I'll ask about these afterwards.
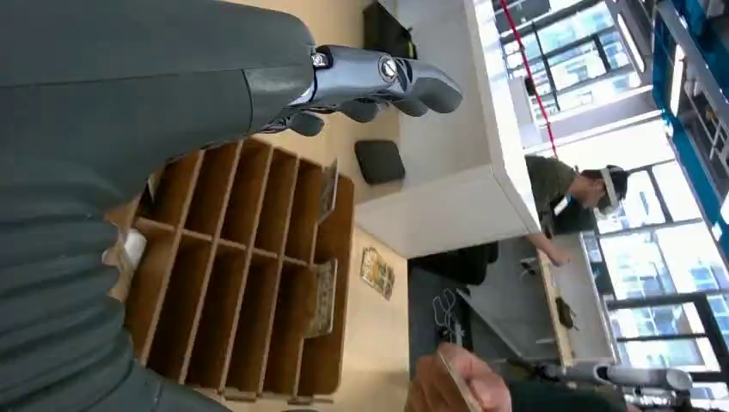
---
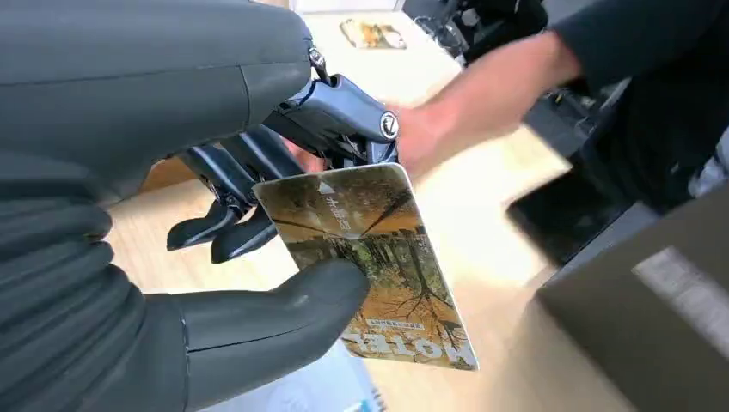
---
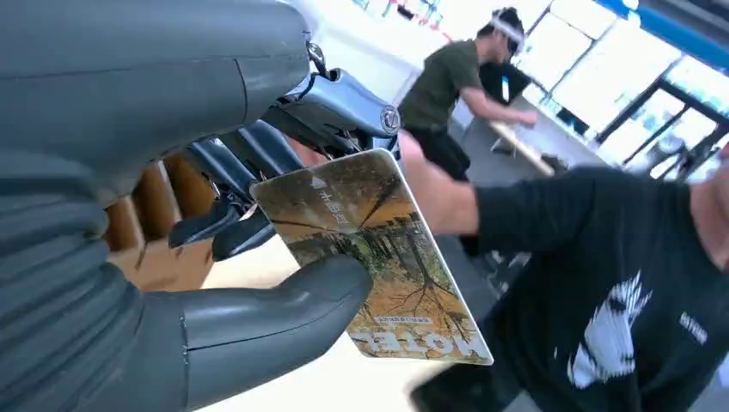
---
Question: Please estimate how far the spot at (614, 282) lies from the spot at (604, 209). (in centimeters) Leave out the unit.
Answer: 10.3

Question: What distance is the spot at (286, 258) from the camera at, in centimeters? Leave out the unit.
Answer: 47.5

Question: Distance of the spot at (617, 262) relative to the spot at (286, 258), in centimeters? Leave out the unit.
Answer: 45.0

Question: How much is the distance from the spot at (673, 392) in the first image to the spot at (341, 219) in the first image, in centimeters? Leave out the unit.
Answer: 148.4

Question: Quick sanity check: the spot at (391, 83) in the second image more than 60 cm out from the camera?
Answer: no

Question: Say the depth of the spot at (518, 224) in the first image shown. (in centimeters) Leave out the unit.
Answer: 53.4

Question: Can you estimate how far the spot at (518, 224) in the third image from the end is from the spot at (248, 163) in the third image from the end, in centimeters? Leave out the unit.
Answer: 38.9

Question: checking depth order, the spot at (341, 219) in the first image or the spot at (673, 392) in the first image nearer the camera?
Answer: spot at (341, 219) in the first image

